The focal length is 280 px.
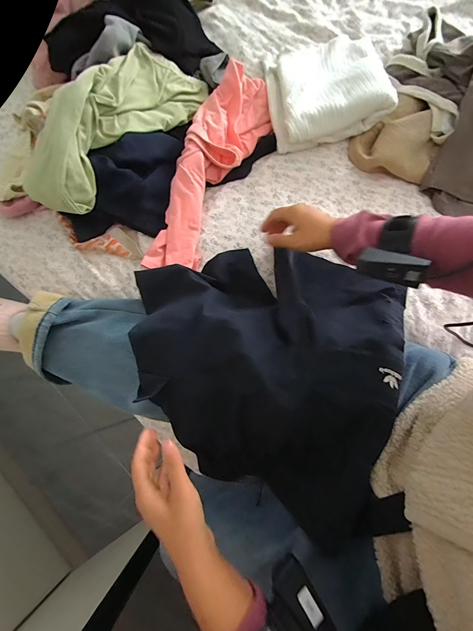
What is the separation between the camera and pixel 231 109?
20.92 inches

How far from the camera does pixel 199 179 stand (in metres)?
0.509

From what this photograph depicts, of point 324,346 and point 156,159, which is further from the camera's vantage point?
point 156,159

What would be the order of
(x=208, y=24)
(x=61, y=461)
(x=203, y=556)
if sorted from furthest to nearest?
(x=61, y=461)
(x=208, y=24)
(x=203, y=556)

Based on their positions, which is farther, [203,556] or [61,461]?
[61,461]

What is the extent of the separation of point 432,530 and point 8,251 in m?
0.722

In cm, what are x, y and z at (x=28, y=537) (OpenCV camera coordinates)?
(-57.4, 61.2, 76.3)

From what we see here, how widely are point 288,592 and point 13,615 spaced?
79.1cm

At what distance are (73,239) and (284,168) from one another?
1.410 ft

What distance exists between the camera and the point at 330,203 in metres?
0.537

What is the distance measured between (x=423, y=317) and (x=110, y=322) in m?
0.532

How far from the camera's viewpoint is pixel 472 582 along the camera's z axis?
0.538ft

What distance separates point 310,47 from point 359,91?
204mm

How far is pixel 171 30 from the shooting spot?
53.2cm

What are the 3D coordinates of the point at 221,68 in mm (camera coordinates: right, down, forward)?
(-31, -507, 569)

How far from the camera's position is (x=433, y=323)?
0.471 meters

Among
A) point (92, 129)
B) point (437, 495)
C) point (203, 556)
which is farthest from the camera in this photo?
point (92, 129)

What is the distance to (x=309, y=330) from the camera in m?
0.398

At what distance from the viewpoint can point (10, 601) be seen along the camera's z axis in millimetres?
648

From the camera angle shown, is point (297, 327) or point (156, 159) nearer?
point (297, 327)

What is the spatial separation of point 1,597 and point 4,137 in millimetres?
1019

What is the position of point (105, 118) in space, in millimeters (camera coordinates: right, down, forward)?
(-225, -338, 477)

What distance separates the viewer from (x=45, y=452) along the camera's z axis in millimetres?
934
